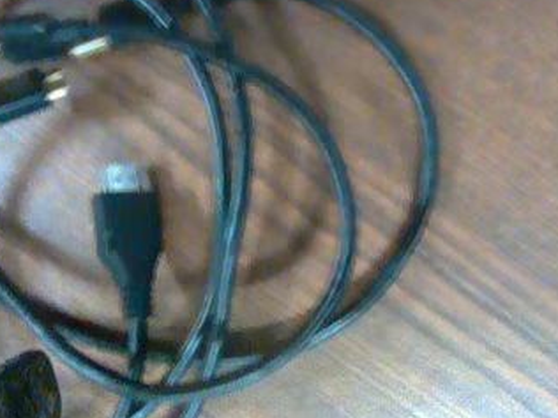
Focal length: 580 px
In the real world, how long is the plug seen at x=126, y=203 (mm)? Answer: 54 millimetres
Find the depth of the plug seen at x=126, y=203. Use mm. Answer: 190 millimetres
